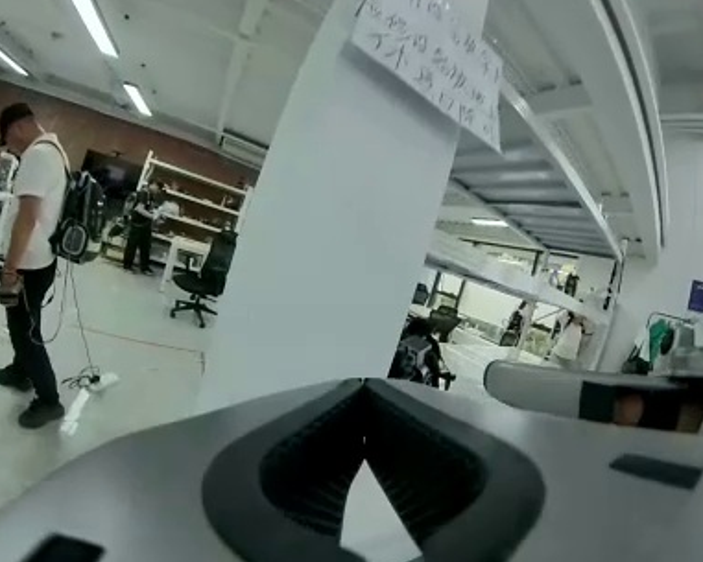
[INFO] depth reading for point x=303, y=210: 0.288m.
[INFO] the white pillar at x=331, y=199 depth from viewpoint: 0.300m.
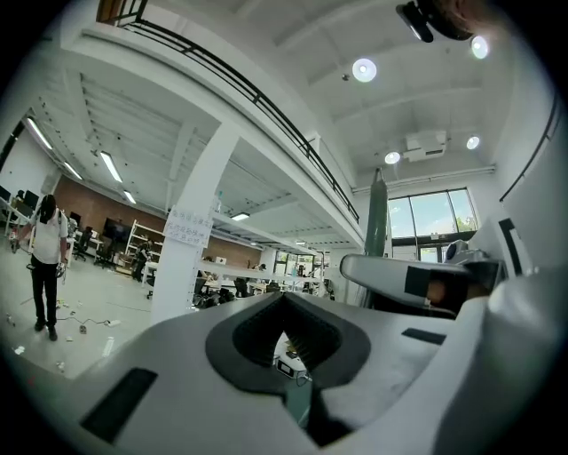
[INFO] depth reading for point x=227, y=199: 3.176m.
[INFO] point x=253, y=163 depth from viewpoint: 1.522m.
